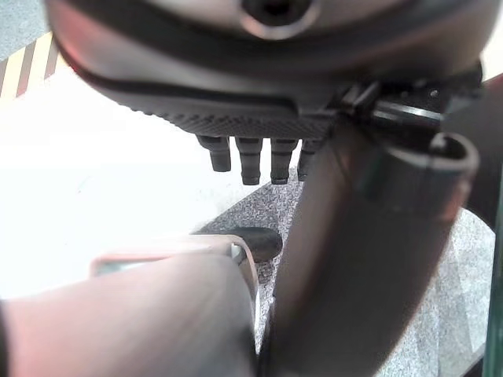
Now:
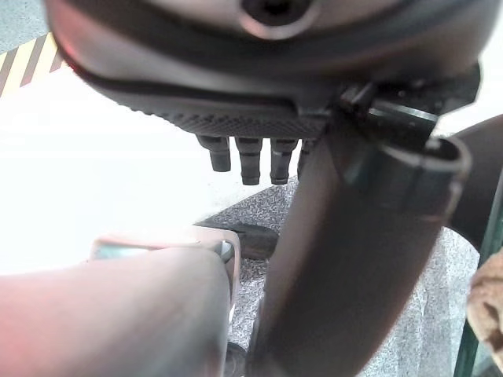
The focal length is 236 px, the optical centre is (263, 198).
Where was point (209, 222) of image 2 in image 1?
[205, 231]
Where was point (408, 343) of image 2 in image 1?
[424, 324]
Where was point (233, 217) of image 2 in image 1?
[229, 221]
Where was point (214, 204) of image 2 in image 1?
[207, 211]
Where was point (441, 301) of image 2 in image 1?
[451, 277]
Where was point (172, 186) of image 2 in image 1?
[161, 199]
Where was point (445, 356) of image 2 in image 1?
[462, 331]
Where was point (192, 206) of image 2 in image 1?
[186, 216]
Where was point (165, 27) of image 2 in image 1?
on the gripper
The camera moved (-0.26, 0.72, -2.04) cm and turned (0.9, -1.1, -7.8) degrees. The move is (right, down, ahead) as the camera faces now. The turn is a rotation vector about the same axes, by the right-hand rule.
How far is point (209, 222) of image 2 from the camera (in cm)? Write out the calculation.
Same point in image 1: (205, 231)
Lens distortion: small
With the camera's turn undone = (205, 231) rotated by (-0.9, 1.1, 7.8) degrees = (205, 227)
Parallax in y = 227 − 222 = 5 px, too small to triangulate
Depth ≈ 53.1 cm
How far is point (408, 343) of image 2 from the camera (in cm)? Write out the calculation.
Same point in image 1: (424, 324)
Lens distortion: small
With the camera's turn undone = (424, 324) rotated by (-0.9, 1.1, 7.8) degrees = (413, 352)
Parallax in y = 352 − 343 = 9 px, too small to triangulate
Depth ≈ 55.2 cm
